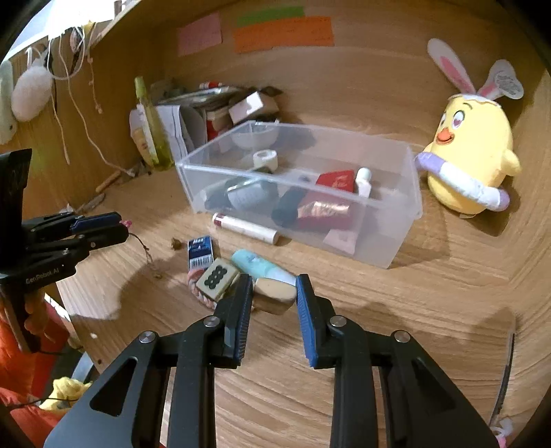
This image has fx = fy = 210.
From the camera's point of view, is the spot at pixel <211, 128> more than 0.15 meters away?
Yes.

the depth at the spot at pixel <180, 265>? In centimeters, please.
21.4 centimeters.

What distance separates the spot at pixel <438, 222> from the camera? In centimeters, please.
21.9 centimeters.

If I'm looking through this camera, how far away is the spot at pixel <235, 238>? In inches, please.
9.3 inches.

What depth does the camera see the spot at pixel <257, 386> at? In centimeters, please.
12.3 centimeters.

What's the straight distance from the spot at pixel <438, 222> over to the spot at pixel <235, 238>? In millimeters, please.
263 millimeters.

